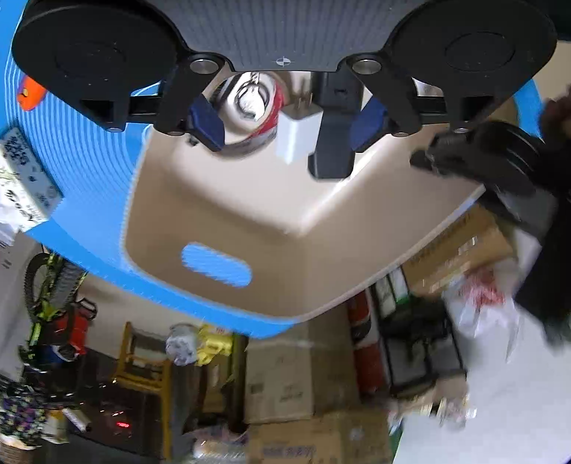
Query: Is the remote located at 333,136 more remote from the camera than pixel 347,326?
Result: No
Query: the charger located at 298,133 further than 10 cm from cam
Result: Yes
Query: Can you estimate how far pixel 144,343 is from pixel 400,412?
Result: About 196.6 cm
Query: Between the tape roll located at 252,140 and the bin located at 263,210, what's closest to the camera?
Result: The tape roll
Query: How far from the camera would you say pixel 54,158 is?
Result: About 25.7 cm
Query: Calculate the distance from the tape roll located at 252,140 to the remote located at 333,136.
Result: About 7.6 cm
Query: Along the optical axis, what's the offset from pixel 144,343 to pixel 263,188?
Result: About -162.9 cm
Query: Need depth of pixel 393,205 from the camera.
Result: About 24.0 cm
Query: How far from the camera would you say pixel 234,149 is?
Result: About 23.7 cm
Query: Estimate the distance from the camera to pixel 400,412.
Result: About 76.8 cm
